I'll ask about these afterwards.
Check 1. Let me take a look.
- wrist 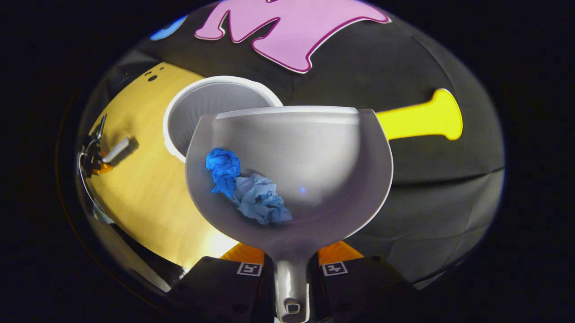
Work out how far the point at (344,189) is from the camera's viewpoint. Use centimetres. 14.8cm
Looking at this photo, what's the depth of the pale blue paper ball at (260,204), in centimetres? 13.8cm
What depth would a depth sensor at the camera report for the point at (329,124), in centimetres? 15.6cm
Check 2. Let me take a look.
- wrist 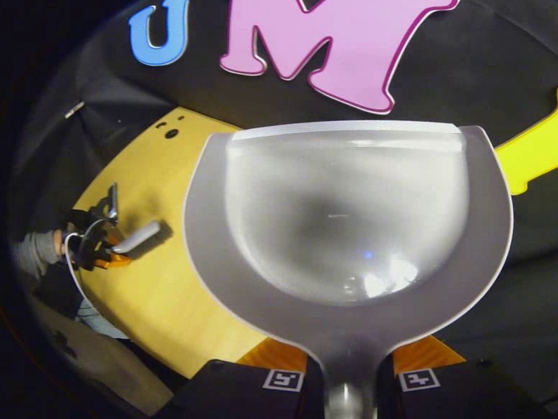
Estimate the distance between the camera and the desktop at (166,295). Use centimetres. 46.6cm
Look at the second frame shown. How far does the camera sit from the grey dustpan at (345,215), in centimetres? 15.2cm
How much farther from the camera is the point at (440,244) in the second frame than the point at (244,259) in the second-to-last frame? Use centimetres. 4.7cm
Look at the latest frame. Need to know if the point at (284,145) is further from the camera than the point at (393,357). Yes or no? yes
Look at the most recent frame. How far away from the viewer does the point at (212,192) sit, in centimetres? 16.7cm
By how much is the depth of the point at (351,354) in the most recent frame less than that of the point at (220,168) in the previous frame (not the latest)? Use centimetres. 6.3cm
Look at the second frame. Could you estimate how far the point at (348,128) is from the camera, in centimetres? 14.9cm
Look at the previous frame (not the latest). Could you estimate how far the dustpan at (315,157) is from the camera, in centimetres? 15.7cm
